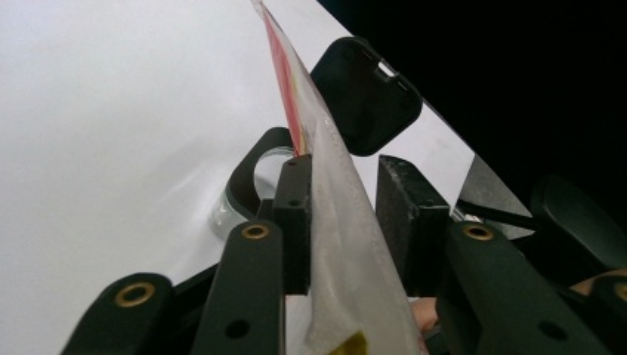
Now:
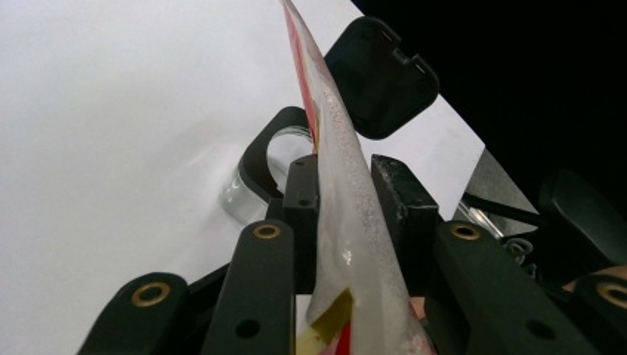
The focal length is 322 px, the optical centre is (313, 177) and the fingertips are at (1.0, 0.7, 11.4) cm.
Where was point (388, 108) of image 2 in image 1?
[373, 126]
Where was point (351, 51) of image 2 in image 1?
[333, 70]
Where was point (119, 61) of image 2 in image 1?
[104, 86]
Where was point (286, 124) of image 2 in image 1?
[272, 145]
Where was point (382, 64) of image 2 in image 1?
[364, 83]
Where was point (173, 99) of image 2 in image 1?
[160, 123]
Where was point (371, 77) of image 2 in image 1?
[354, 96]
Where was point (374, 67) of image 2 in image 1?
[356, 85]
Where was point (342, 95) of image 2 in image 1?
[328, 106]
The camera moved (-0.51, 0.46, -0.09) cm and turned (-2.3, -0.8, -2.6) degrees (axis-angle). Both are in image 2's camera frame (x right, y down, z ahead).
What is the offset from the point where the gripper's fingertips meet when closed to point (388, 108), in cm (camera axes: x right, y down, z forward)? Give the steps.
Same point in image 1: (373, 126)
Lens distortion: small
Corrected for the turn = (373, 126) rotated by (2.3, 0.8, 2.6) degrees = (381, 115)
Shift in x = 381 - 388 = -7 px, too small to triangulate
Estimated depth ≈ 22.0 cm
Right of the camera = (x - centre x) · depth / focal length = (388 - 313) · 22.0 / 322 = 5.1 cm
Down from the camera = (y - centre y) · depth / focal length = (108 - 177) · 22.0 / 322 = -4.7 cm
Offset = (right, down, depth) - fingertips = (5.1, -4.7, 22.0) - (1.0, 0.7, 11.4) = (4.1, -5.4, 10.6) cm
Would closing now pinch that exact spot? no
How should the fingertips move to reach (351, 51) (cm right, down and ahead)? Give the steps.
Same point in image 1: (333, 70)
Lens distortion: small
Corrected for the turn = (333, 70) rotated by (2.3, 0.8, 2.6) degrees = (343, 56)
Shift in x = 343 - 351 = -8 px, too small to triangulate
Estimated depth ≈ 20.6 cm
Right of the camera = (x - centre x) · depth / focal length = (351 - 313) · 20.6 / 322 = 2.4 cm
Down from the camera = (y - centre y) · depth / focal length = (51 - 177) · 20.6 / 322 = -8.1 cm
Offset = (right, down, depth) - fingertips = (2.4, -8.1, 20.6) - (1.0, 0.7, 11.4) = (1.4, -8.8, 9.2) cm
Would closing now pinch that exact spot? no
